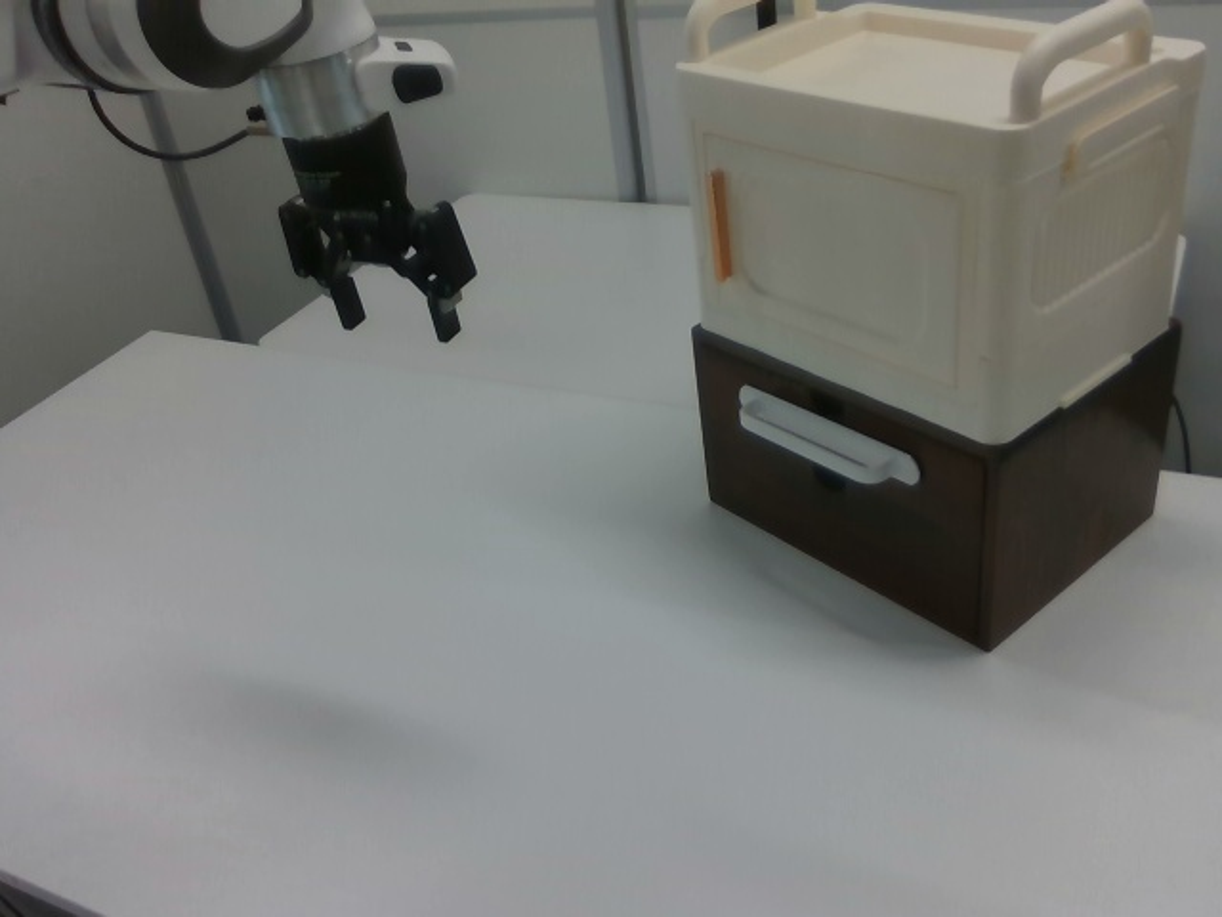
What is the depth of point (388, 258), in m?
0.826
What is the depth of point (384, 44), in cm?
77.4
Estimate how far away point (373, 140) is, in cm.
77.9
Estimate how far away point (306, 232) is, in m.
0.868
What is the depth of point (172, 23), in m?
0.635
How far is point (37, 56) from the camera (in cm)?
69.1
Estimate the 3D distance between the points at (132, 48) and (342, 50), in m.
0.135
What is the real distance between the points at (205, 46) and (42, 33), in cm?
11.5
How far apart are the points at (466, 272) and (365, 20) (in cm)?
17.9
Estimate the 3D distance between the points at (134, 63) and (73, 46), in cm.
4.7
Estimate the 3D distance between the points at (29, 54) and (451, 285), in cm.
29.2
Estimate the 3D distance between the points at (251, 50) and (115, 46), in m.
0.075
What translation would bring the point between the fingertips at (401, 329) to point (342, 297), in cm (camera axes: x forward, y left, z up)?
0.0, 4.5, 2.5
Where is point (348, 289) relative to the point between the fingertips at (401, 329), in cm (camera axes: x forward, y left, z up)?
0.4, 4.2, 3.1
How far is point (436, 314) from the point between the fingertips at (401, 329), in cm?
5.5
